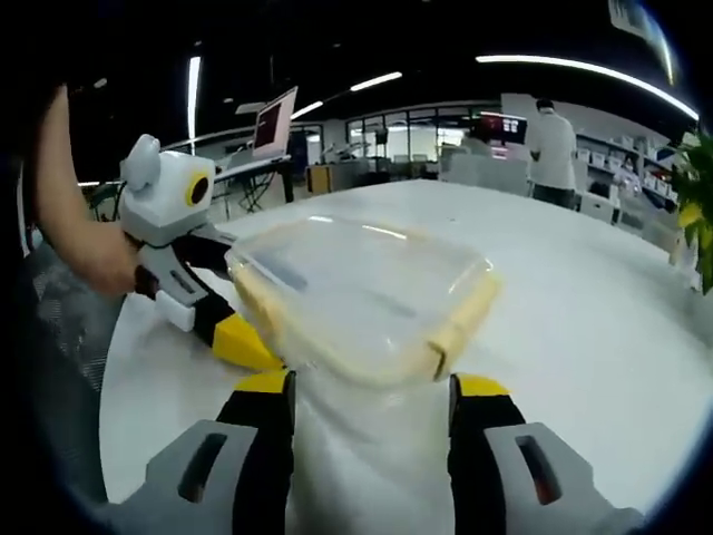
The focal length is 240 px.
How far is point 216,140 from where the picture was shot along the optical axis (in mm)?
4526

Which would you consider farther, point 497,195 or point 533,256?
point 497,195

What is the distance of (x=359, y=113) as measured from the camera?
5.259 meters

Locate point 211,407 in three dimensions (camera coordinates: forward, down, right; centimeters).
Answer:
(11.6, 9.3, -10.5)

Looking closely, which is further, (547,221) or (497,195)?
(497,195)

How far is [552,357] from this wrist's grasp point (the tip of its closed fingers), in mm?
135

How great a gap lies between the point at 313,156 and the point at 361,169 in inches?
67.74

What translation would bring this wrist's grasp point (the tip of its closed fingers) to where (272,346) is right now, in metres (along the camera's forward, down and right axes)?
(0.012, -0.007, -0.072)

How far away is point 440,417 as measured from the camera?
11.3 centimetres

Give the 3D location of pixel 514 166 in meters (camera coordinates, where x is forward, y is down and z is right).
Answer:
(1.041, -0.586, 0.831)

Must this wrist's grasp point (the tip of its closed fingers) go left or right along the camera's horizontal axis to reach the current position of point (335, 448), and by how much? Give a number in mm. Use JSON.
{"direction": "left", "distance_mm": 27}

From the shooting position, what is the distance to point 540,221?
18.15 inches

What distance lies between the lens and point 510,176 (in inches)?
41.84

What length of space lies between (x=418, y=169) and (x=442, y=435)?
5.213 m

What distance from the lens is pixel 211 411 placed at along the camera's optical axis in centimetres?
11.3

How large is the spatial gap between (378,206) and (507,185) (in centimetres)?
96.6

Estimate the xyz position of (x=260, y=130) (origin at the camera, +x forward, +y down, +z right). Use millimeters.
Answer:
(770, -570, -428)

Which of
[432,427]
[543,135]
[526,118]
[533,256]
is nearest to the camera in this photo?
[432,427]

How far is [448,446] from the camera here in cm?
9.6

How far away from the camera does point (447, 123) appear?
4.686 meters

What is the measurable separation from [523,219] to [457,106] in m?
5.774

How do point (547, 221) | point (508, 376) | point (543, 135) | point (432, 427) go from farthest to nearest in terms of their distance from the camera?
1. point (543, 135)
2. point (547, 221)
3. point (508, 376)
4. point (432, 427)

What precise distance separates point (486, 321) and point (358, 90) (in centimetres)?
619.6

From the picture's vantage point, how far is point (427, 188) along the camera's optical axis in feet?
2.752

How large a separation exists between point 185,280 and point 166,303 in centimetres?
2.5

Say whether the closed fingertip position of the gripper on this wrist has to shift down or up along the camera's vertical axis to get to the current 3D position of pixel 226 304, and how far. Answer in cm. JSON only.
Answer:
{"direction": "up", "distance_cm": 3.3}
